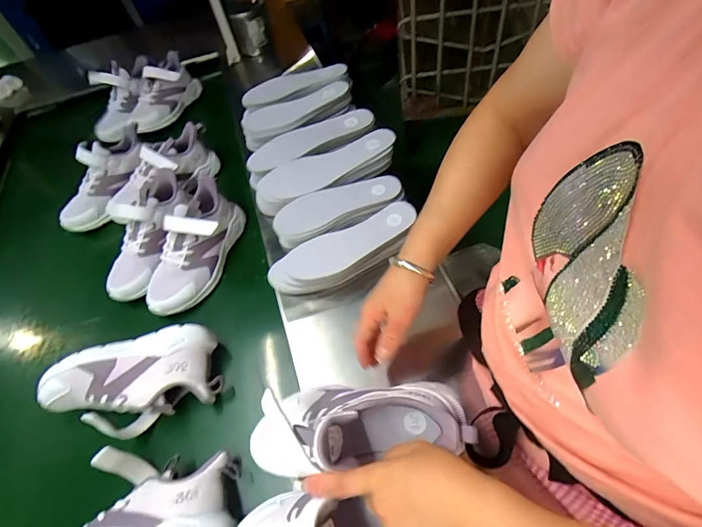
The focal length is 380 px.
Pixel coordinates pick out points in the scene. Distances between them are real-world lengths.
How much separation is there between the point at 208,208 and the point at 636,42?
1.820ft

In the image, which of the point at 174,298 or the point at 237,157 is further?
the point at 237,157

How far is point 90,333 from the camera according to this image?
0.696 metres

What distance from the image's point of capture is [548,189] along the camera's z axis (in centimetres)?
23.9

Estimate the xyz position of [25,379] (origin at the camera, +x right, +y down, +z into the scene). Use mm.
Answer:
(-559, 199, 645)

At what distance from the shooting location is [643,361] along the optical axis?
6.87 inches

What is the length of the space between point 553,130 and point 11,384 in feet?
2.758

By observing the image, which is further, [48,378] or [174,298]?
[174,298]

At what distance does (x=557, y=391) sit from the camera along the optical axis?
0.884 ft

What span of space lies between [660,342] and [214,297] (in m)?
0.563

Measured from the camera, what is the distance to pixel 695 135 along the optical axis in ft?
0.511

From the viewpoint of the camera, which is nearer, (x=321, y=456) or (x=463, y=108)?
(x=321, y=456)

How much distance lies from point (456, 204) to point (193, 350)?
36.8cm

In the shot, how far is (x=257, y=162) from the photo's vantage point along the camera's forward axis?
2.148 feet

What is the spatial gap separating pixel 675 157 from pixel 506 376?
206 mm

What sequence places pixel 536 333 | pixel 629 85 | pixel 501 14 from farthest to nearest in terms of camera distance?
1. pixel 501 14
2. pixel 536 333
3. pixel 629 85

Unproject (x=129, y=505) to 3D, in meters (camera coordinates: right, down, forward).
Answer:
(-0.234, 0.256, 0.397)

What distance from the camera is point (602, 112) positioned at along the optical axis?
0.669 feet

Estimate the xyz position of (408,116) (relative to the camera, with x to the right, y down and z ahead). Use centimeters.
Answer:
(25.1, -63.8, 163.3)

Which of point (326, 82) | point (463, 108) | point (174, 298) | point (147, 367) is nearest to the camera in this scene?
point (147, 367)

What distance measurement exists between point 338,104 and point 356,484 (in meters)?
0.655

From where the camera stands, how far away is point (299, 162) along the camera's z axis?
2.115 feet

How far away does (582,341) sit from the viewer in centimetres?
20.8
